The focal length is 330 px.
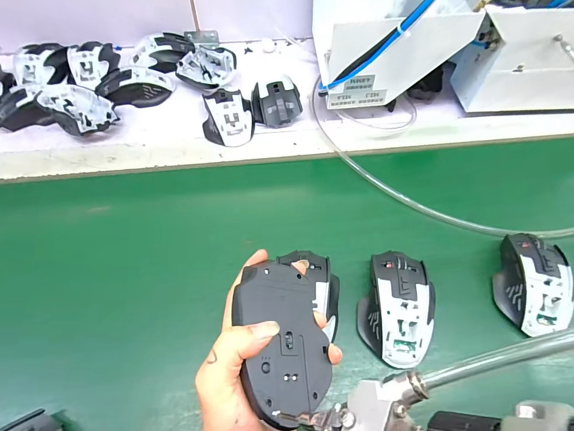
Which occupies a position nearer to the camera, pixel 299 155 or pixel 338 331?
pixel 338 331

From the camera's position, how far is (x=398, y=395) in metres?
0.148

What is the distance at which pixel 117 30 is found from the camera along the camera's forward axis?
65.5cm

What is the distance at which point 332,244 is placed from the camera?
41.1 cm

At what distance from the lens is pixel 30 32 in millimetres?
586

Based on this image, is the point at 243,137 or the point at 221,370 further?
the point at 243,137

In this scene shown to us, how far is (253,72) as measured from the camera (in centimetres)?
57.0

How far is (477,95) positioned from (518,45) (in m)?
0.077

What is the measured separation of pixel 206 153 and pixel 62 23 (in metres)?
0.427

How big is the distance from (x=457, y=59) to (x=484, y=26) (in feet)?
0.299

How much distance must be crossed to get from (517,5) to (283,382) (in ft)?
1.552

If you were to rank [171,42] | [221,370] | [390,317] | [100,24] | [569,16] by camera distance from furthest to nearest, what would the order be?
[100,24] > [171,42] > [569,16] > [390,317] > [221,370]

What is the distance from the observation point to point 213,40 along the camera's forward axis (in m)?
0.608

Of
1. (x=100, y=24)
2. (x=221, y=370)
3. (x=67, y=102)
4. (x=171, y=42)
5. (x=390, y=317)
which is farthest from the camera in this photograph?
(x=100, y=24)

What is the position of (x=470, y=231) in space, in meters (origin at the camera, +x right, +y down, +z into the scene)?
(0.224, 0.020, 0.403)

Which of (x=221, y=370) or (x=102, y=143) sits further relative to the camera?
(x=102, y=143)

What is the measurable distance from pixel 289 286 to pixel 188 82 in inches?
15.83

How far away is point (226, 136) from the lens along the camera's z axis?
466mm

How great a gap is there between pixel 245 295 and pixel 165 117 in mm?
367

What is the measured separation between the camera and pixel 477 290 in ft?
1.203

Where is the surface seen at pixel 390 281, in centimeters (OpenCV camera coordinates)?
(10.5, 6.7, 33.7)

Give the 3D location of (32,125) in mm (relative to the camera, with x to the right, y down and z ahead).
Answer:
(-383, -135, 495)

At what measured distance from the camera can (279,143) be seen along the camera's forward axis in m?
0.479
